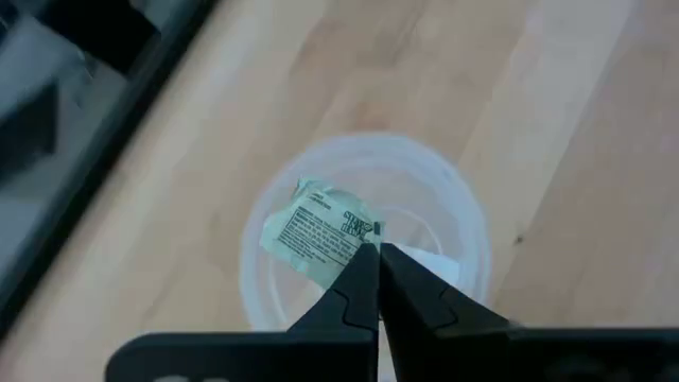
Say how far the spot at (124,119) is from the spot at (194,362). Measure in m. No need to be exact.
~0.31 m
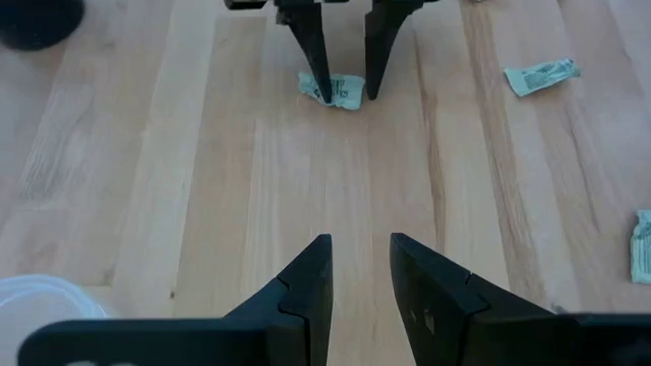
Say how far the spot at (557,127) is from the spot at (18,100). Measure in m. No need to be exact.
~0.46 m
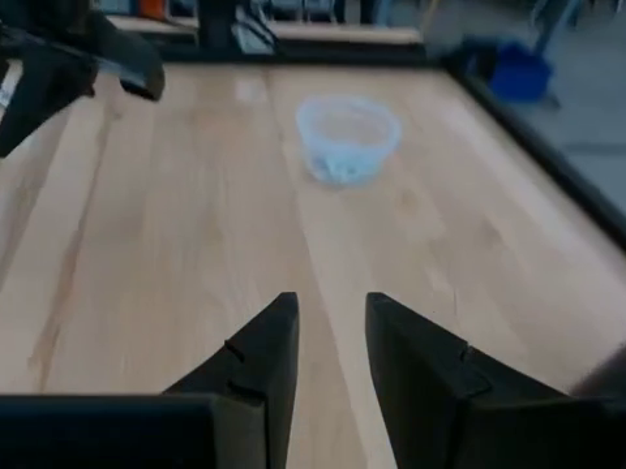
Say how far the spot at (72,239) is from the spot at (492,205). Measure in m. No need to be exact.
~0.40 m
